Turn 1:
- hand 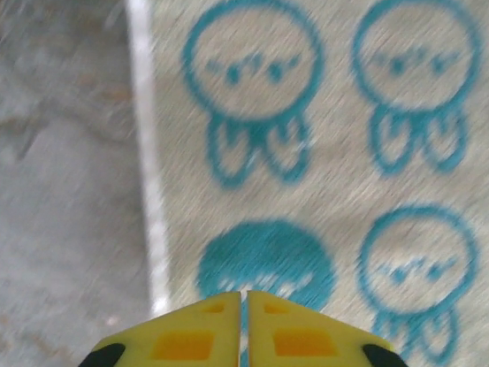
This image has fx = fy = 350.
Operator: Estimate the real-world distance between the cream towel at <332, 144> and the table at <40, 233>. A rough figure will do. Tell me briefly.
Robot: My estimate is 0.12 meters.
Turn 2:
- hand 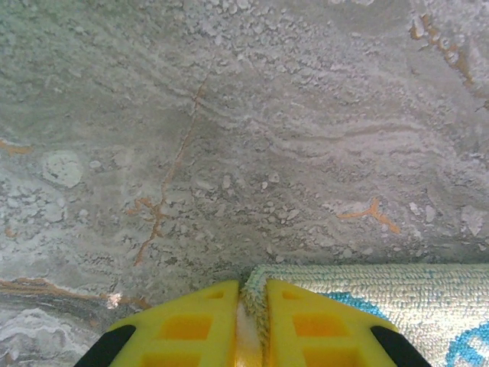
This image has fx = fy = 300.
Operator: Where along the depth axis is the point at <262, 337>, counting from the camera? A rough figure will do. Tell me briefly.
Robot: Depth: 0.08 meters.
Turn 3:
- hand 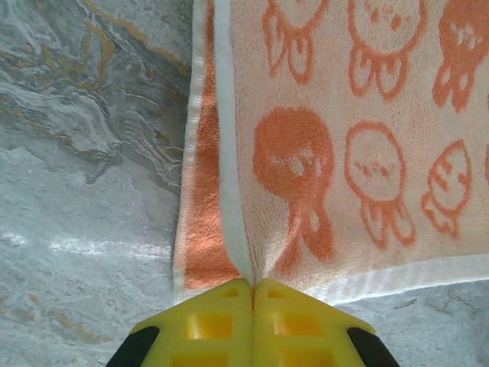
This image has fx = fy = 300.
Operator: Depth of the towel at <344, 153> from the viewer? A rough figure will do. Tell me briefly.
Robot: Approximately 0.15 meters.
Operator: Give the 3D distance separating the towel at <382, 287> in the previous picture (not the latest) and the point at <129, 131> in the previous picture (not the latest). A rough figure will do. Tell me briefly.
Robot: Roughly 0.09 meters in a straight line.
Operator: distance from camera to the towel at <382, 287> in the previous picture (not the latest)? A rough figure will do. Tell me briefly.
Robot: Around 0.09 meters.
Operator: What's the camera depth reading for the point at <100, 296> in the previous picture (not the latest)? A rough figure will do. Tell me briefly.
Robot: About 0.09 meters.
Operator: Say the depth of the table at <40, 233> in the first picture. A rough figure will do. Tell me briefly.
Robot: The camera is 0.13 meters from the table at <40, 233> in the first picture.
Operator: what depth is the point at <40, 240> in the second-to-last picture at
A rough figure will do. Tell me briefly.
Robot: 0.08 meters, roughly.
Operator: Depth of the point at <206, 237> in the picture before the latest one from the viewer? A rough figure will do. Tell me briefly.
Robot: It's roughly 0.09 meters from the lens.
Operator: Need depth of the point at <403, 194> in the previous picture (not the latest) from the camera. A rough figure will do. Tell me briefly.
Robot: 0.09 meters from the camera.
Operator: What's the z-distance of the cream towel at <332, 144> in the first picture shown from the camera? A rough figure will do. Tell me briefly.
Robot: 0.13 meters.
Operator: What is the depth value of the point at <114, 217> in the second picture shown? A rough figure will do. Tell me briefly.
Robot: Somewhere near 0.09 meters.
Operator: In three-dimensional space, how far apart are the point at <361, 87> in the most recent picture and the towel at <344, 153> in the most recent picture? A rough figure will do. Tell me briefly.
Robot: Straight line: 0.03 meters.
